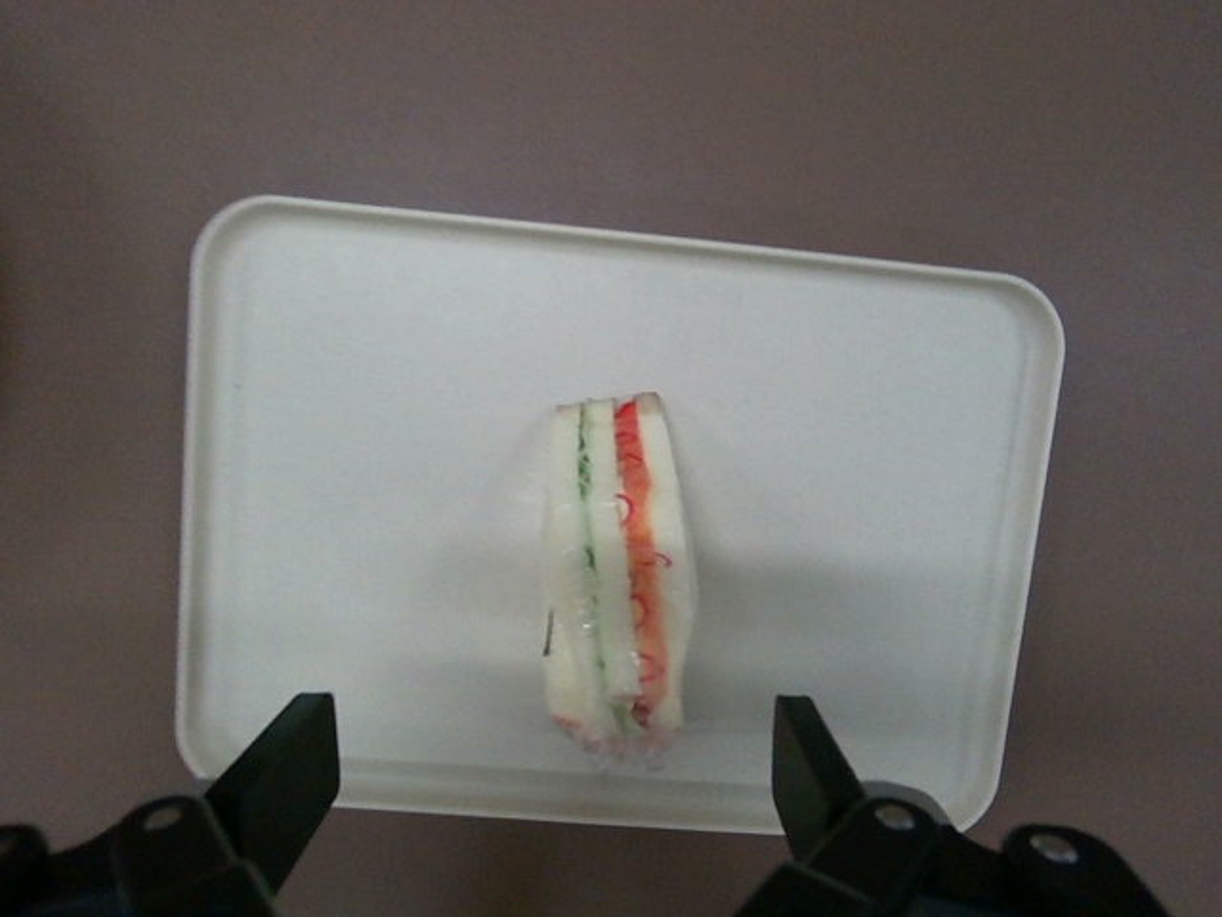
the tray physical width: 0.27 metres
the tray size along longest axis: 0.39 metres
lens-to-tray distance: 0.34 metres
